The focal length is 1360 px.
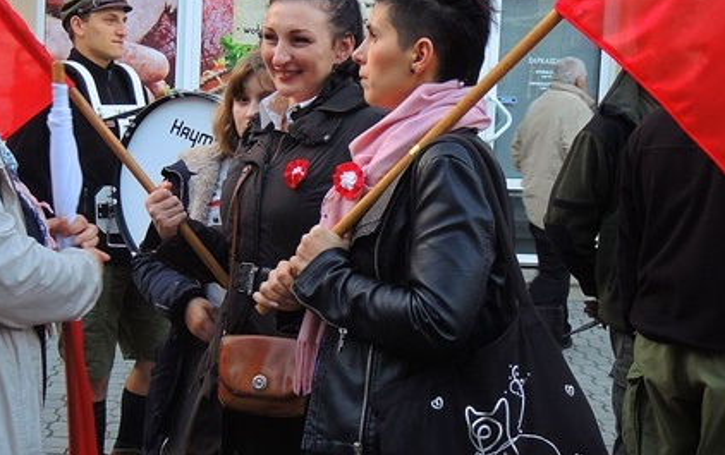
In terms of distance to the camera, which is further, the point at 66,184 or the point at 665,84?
the point at 66,184

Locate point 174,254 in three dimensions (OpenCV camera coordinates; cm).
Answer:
(-52, 8, 376)

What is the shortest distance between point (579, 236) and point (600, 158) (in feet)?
0.91

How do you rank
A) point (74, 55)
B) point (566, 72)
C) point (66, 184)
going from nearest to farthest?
point (66, 184) → point (74, 55) → point (566, 72)

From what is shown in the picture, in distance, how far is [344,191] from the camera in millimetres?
2885

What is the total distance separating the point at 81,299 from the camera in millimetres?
2751

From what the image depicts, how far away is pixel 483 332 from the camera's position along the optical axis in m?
2.67

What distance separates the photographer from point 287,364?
2988mm

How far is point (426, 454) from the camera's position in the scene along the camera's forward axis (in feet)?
8.47

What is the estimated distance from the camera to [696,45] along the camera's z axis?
9.39 feet

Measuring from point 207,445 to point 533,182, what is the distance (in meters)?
6.14

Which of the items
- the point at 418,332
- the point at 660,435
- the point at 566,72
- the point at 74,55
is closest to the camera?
the point at 418,332

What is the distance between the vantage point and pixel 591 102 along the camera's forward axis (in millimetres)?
9654

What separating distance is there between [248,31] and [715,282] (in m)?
7.30

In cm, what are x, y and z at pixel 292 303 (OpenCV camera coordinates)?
(-15, 16, 293)

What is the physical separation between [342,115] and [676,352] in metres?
1.29

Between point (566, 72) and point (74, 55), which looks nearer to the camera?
point (74, 55)

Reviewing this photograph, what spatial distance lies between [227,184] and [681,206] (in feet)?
4.22

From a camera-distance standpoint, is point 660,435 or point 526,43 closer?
point 526,43

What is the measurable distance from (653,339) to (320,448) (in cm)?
156

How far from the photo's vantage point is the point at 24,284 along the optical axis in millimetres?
2573

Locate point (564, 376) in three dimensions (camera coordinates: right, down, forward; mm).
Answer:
(403, 299, 2742)

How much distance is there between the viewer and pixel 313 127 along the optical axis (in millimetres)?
3295
